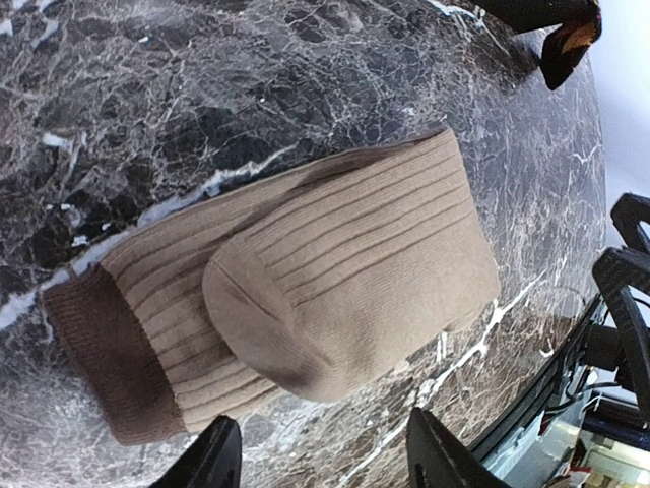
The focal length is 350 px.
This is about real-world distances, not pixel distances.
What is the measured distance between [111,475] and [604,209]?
651 mm

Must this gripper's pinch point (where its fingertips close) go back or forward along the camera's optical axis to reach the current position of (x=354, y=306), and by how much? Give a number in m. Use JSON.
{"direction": "forward", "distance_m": 0.040}

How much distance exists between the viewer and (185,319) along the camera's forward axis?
4.30 inches

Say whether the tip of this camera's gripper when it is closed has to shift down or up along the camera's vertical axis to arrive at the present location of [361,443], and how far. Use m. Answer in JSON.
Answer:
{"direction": "down", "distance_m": 0.057}

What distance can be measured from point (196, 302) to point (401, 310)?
0.07 meters

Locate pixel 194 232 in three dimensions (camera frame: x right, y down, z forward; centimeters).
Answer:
(-3.9, -0.4, 10.7)

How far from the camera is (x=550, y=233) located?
0.920ft

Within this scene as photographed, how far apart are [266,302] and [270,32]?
0.344 feet

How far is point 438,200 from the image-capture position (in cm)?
12.9

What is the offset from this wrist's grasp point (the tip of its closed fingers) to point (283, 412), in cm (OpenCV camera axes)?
(-1.6, 2.1, 5.1)

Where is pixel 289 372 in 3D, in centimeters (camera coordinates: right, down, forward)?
(-0.9, 4.1, 10.9)

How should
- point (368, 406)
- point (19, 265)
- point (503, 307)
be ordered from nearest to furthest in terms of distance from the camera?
point (19, 265) < point (368, 406) < point (503, 307)

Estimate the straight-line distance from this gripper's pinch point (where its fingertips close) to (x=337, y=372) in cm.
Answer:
3.4

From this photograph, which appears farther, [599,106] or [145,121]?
[599,106]

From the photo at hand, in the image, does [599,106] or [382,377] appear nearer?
[382,377]

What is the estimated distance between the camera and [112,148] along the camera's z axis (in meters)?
0.10

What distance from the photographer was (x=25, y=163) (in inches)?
3.21

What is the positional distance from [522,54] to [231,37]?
0.852 ft

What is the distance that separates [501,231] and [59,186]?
0.25 m

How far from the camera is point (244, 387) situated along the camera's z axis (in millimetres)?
123

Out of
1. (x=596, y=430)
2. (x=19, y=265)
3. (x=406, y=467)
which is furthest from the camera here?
(x=596, y=430)

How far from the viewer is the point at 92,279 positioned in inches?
3.44

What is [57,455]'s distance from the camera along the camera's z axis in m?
0.09

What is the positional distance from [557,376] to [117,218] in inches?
18.71

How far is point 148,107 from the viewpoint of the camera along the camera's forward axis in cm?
10.2

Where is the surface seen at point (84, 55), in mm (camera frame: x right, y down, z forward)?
(-77, -63, 86)
